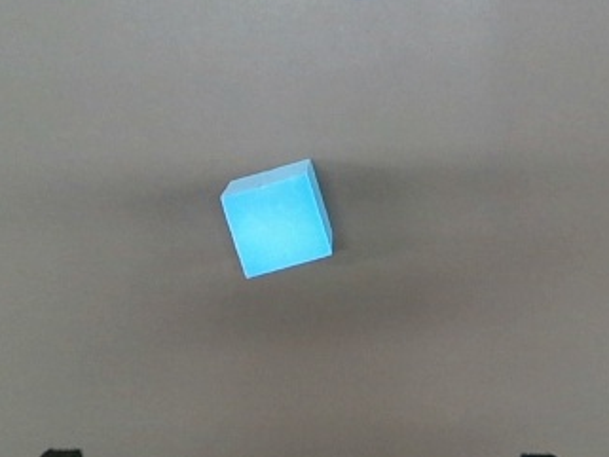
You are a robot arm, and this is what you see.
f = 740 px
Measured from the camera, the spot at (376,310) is 573 mm away.
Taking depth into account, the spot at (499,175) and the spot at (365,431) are 232 mm apart.
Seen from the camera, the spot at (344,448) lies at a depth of 604 mm.
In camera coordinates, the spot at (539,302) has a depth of 566 mm.
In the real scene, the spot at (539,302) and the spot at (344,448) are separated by 196 mm, point to point.
